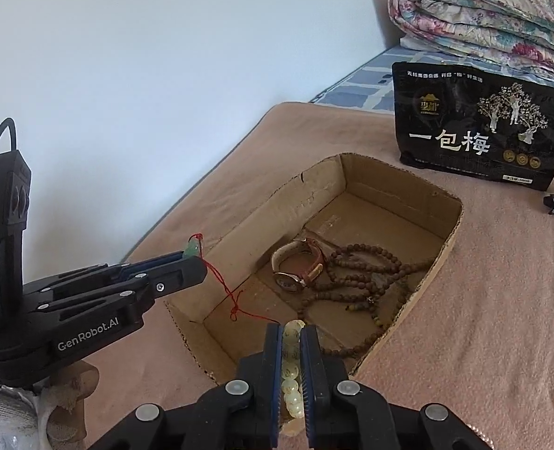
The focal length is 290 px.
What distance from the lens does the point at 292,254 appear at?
318 millimetres

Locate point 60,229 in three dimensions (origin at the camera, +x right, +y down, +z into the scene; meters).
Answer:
(-0.323, -0.003, 0.340)

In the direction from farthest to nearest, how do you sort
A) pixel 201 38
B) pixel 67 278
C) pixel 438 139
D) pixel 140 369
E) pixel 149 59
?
pixel 201 38
pixel 149 59
pixel 438 139
pixel 140 369
pixel 67 278

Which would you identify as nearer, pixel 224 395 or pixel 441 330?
pixel 224 395

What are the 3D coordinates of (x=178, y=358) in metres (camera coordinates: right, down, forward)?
(-0.108, 0.142, 0.273)

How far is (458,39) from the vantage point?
67.1 cm

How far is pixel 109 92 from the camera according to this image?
0.340 metres

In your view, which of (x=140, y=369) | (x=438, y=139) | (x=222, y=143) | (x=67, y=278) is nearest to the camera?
(x=67, y=278)

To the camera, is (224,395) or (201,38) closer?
(224,395)

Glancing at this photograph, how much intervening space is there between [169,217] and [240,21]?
15.58 inches

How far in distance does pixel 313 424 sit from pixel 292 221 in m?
0.273

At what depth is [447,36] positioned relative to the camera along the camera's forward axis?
2.241 feet

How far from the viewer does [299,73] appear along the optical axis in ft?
2.018

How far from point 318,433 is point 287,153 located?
17.42 inches

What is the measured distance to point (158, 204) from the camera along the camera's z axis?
45.8cm

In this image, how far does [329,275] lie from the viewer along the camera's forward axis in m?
0.277

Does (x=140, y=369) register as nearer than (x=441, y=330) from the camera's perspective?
No

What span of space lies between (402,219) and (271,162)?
238 millimetres

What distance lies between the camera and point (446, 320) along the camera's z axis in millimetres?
219

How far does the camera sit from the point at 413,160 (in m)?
0.373

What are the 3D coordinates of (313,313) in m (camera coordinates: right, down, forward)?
(0.034, 0.084, 0.261)

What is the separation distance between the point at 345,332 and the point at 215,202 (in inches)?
11.09

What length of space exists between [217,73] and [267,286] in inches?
15.50
